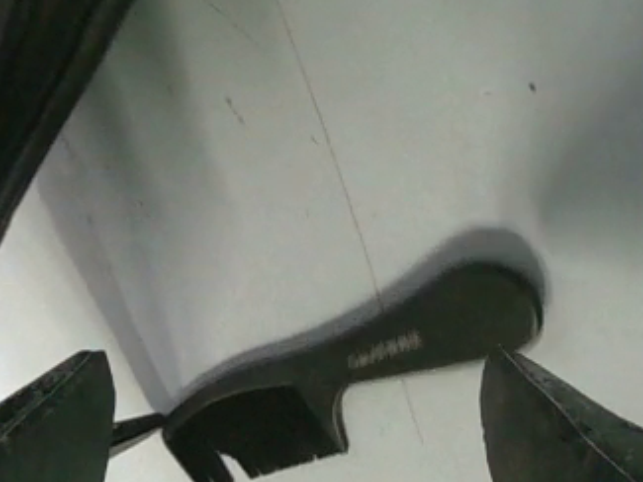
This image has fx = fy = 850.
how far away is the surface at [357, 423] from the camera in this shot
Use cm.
22.7 cm.
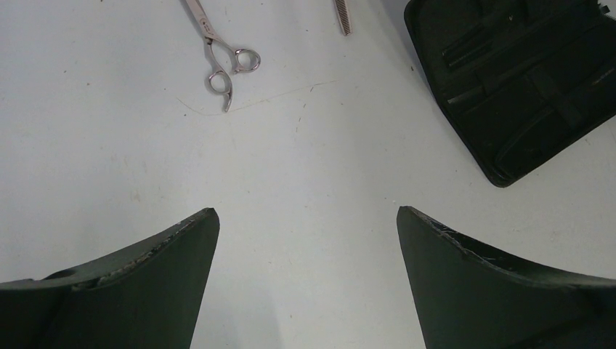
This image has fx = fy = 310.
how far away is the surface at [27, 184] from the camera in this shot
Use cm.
30.3 cm.
